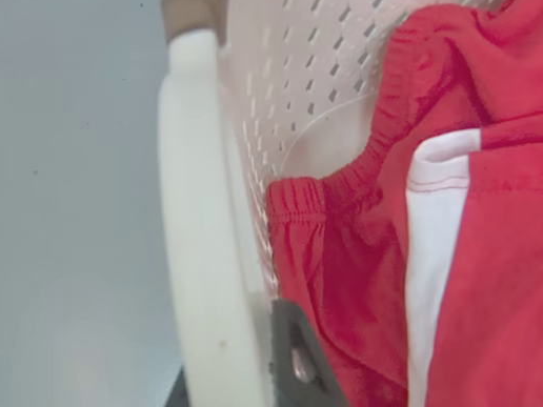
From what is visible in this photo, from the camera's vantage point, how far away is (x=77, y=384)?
0.216 meters

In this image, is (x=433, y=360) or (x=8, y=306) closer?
(x=433, y=360)

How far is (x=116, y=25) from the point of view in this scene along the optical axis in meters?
0.234

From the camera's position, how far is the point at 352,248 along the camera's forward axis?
0.607 feet

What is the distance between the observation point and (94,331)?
0.219 meters

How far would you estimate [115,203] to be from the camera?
0.225 metres

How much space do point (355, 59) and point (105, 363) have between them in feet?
0.522

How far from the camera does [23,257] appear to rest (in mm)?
222

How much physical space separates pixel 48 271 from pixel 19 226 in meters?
0.024

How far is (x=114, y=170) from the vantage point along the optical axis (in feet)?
0.743

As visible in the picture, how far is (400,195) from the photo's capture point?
168mm

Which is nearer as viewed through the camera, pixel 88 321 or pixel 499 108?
pixel 499 108

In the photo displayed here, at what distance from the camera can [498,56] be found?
164 mm

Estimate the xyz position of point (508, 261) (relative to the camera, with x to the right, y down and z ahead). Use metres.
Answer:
(0.071, 0.018, 0.155)

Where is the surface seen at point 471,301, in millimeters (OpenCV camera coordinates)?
(61, 30, 158)

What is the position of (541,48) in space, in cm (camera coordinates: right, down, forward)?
(8.3, -4.8, 16.3)

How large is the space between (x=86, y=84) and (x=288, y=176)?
105 millimetres

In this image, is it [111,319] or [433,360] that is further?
[111,319]

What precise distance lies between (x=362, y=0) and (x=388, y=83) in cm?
3.3

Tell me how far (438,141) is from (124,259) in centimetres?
13.7
